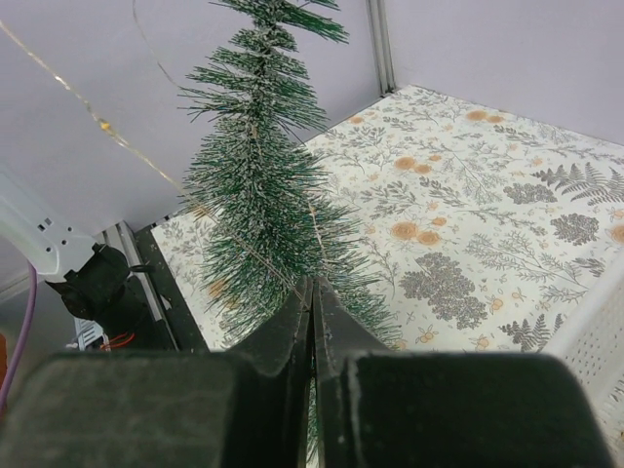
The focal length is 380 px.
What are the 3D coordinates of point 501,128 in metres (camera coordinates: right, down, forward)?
(0.355, -0.210, 0.724)

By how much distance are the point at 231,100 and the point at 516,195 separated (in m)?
0.523

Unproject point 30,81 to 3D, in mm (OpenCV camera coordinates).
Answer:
(-470, -259, 622)

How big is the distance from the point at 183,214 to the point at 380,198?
40.3 cm

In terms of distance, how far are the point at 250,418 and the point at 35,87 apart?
79.9 cm

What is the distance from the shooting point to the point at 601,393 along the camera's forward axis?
1.207 ft

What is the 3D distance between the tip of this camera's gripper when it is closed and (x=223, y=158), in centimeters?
10.8

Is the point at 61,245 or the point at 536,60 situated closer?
the point at 61,245

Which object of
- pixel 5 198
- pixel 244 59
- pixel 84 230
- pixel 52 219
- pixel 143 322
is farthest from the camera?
pixel 84 230

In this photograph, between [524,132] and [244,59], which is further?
[524,132]

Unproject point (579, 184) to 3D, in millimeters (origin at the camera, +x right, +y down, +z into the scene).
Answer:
(399, -81, 571)

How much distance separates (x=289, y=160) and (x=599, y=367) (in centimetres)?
35.8

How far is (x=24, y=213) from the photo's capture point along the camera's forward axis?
42.6cm

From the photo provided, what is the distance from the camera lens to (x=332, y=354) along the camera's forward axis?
75 millimetres

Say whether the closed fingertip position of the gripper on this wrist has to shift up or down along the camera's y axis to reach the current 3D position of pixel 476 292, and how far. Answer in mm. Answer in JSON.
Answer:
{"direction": "down", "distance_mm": 50}

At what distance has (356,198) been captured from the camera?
67.8cm

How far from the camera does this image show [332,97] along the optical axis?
948 mm

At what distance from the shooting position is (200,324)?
1.832 feet

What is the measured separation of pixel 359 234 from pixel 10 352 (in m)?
0.592

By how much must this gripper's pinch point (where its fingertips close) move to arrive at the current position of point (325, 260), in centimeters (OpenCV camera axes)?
(0.8, -0.4, 10.4)

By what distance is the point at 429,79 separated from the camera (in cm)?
88.4

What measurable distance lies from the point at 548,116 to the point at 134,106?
77.3cm

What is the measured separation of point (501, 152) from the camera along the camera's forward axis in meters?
0.671

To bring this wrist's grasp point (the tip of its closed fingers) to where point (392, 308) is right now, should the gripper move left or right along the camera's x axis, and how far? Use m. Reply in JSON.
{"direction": "right", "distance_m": 0.101}

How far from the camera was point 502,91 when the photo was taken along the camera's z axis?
74.0 cm

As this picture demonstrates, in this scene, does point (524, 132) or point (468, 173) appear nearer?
point (468, 173)

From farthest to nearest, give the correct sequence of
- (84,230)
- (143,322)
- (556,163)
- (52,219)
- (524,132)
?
(84,230) → (524,132) → (556,163) → (143,322) → (52,219)
